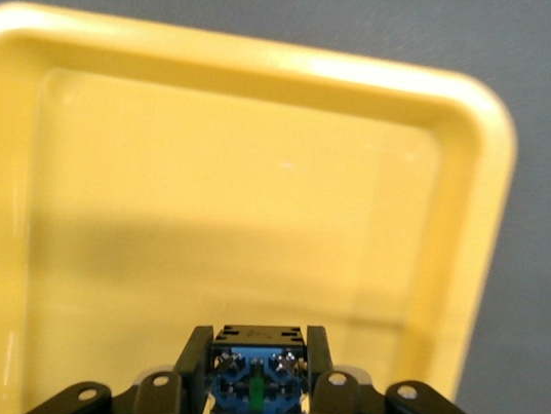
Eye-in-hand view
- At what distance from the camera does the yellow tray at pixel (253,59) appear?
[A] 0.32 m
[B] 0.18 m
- [B]
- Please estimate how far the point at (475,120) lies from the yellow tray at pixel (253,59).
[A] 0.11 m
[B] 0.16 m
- [A]
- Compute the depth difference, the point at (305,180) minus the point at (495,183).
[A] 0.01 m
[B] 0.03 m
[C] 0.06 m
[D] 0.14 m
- [B]
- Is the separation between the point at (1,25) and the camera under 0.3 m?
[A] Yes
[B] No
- [A]
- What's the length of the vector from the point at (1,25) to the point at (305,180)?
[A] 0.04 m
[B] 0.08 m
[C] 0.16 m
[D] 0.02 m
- [C]
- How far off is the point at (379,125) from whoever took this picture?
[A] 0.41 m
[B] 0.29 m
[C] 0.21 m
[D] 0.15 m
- [C]
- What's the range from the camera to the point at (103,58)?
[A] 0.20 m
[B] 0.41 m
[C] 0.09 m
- [A]
